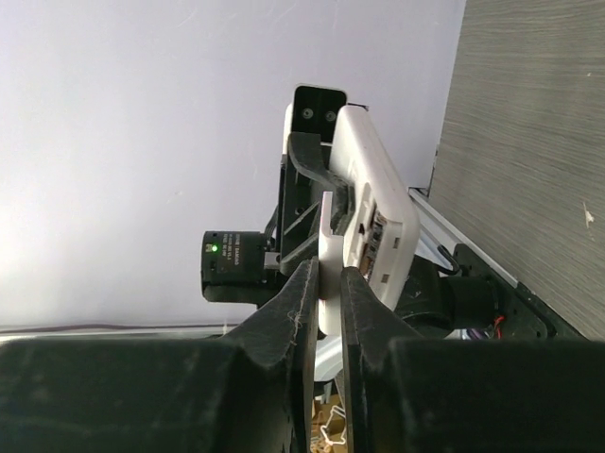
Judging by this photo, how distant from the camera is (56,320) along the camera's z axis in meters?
0.775

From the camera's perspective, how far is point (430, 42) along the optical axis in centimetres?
64.3

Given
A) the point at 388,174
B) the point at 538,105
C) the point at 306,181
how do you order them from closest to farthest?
the point at 388,174 < the point at 306,181 < the point at 538,105

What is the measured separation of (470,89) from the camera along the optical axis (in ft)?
1.770

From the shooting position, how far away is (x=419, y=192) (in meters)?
0.727

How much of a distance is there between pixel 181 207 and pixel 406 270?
24.24 inches

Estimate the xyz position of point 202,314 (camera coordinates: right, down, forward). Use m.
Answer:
(-0.190, 0.170, 0.806)

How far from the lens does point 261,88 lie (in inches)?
25.64

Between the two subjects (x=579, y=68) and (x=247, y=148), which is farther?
(x=247, y=148)

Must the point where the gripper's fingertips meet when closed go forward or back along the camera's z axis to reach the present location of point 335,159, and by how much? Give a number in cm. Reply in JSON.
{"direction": "forward", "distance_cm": 9.3}

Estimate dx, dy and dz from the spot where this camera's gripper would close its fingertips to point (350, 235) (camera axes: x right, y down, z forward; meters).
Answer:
(0.012, -0.013, 0.037)

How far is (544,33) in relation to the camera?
0.397 m

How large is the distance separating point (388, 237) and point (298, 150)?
0.137m

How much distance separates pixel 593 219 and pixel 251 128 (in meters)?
0.502

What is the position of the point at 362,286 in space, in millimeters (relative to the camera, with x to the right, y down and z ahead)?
(18, 17, 117)

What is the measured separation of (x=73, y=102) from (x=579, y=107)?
66.0cm

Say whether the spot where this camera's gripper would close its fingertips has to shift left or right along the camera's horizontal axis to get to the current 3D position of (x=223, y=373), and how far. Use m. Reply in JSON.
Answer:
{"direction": "left", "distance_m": 0.018}

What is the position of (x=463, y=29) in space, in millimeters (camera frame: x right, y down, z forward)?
(229, -280, 559)

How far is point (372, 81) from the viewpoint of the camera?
2.172ft

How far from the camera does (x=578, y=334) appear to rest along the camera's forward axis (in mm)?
347

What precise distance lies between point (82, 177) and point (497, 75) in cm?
62.8

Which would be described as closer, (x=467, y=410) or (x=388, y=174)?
(x=467, y=410)

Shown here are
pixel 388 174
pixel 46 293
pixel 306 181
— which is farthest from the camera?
pixel 46 293

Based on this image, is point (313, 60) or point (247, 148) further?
point (247, 148)

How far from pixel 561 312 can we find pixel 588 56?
0.237 meters

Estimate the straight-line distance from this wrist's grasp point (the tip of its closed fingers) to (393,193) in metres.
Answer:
0.040

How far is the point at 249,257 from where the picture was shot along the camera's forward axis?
13.07 inches
